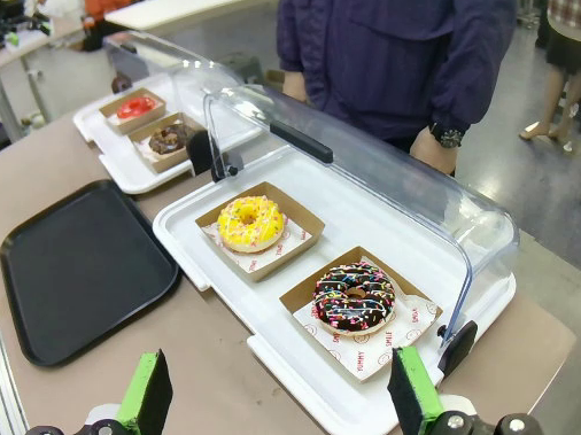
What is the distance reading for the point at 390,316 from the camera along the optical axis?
0.44 m

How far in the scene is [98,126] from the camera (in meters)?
0.90

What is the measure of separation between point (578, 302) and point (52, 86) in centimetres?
365.0

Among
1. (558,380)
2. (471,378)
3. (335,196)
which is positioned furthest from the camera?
(558,380)

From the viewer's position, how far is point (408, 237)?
0.56 metres

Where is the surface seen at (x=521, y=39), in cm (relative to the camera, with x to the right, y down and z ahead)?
(242.2, -190.4, 362.7)

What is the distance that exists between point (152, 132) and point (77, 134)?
0.23 metres

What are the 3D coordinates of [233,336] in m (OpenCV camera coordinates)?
(-0.069, 0.142, 0.479)

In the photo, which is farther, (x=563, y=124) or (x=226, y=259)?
(x=563, y=124)

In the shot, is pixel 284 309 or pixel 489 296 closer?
pixel 489 296

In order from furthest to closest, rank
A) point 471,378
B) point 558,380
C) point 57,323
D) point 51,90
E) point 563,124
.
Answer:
point 51,90 → point 563,124 → point 558,380 → point 57,323 → point 471,378

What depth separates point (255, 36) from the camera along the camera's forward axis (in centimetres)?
350.9

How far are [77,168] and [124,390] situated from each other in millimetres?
535

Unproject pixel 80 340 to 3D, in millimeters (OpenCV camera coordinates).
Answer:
(-279, 161, 486)

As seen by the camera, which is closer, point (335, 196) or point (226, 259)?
point (226, 259)

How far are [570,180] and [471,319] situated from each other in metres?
2.08

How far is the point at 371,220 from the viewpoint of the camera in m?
0.59

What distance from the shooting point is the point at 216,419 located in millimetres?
402

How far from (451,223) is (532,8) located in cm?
465.1

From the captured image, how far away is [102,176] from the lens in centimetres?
75.5

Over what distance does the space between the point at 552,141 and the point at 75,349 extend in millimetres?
2700

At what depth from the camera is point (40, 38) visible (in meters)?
1.83

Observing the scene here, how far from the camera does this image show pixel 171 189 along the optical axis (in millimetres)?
701
